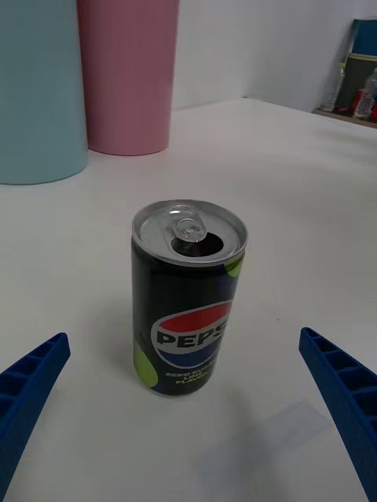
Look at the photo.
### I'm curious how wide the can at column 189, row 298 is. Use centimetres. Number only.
4.9

